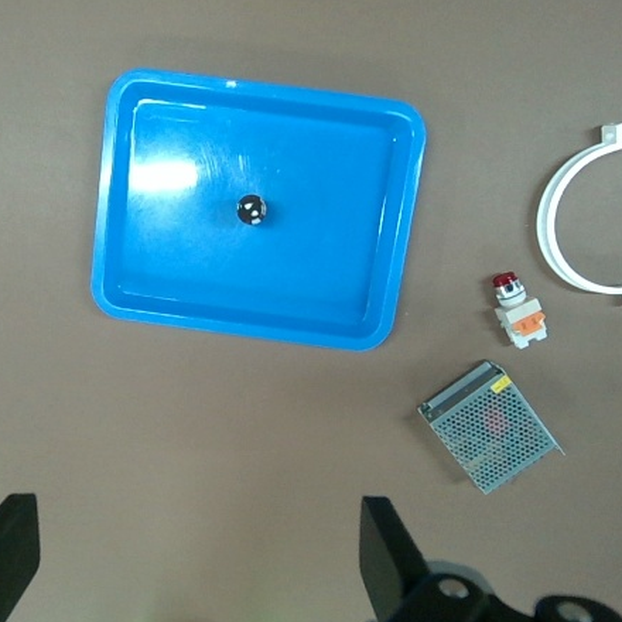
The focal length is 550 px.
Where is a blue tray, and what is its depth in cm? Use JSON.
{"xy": [192, 143], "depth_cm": 59.7}
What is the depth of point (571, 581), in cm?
67.2
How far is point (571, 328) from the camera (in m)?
0.620
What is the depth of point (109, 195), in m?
0.583
